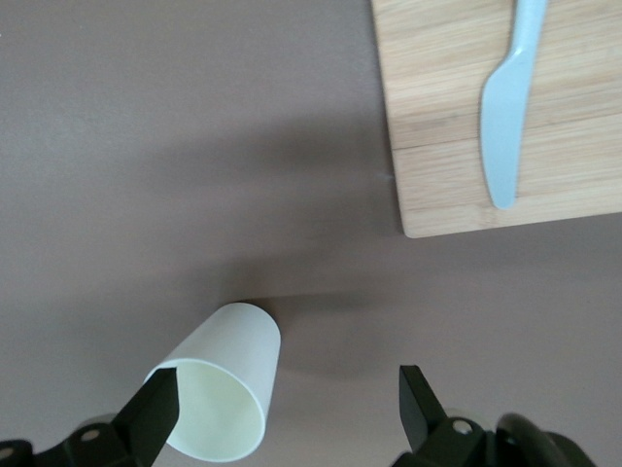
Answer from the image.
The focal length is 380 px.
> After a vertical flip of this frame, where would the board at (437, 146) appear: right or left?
right
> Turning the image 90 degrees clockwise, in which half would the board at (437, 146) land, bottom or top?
bottom
